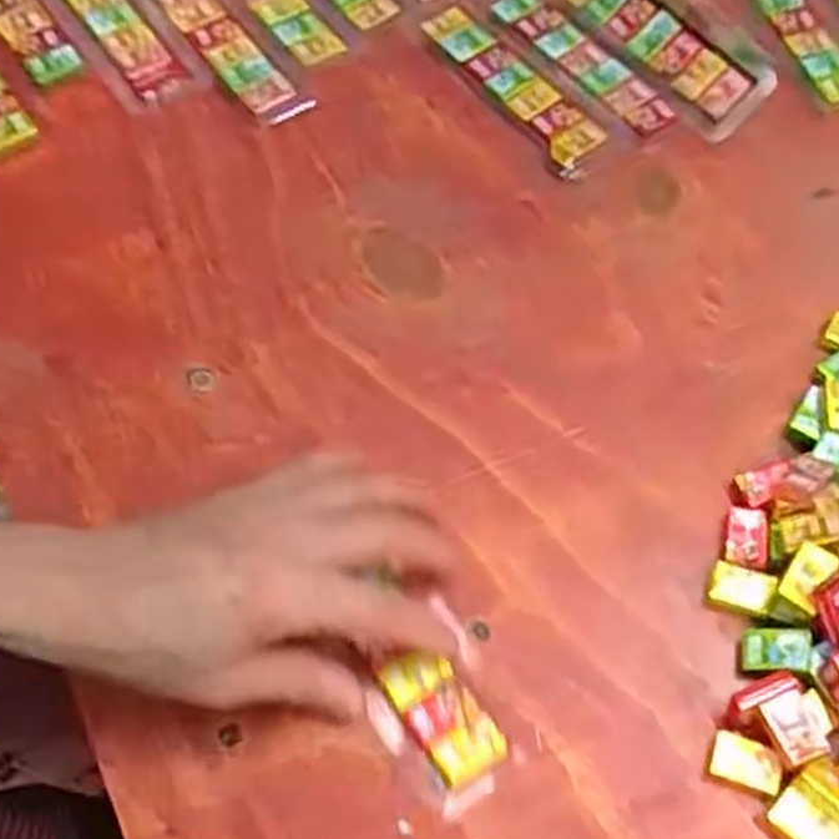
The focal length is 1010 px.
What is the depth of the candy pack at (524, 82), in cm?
50.6
